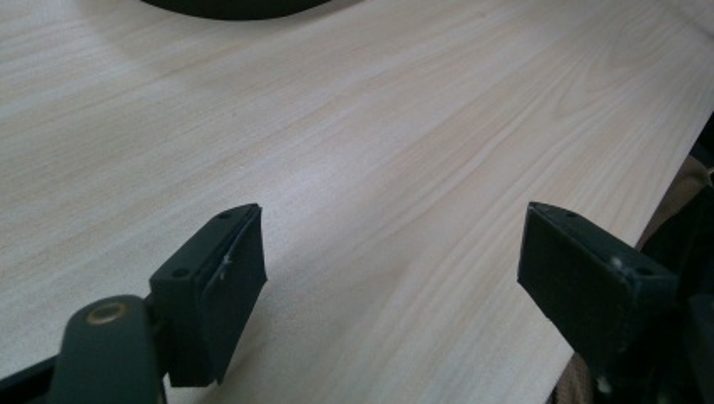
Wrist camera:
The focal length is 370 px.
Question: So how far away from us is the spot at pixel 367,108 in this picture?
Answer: 6.7 in

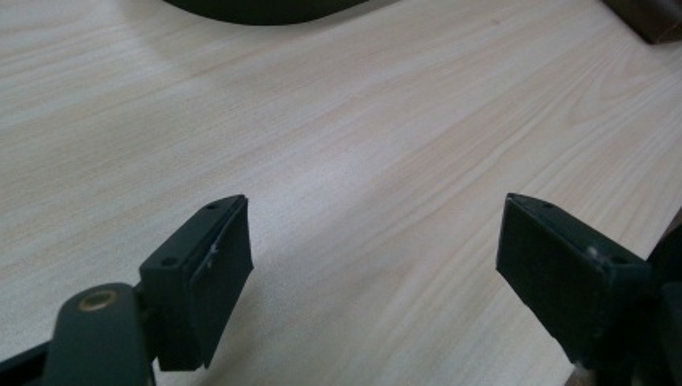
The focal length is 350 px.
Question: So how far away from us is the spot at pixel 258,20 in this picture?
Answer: 6.8 in

